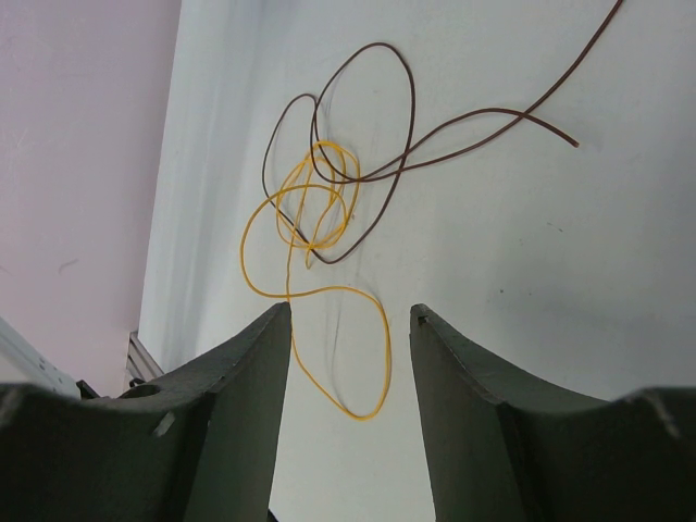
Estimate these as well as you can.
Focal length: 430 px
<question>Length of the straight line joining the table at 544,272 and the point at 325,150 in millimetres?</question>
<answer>201</answer>
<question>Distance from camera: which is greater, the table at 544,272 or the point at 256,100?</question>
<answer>point at 256,100</answer>
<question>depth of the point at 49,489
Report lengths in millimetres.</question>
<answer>37</answer>
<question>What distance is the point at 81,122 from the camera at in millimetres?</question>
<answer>699</answer>
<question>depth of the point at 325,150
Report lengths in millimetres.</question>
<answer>330</answer>
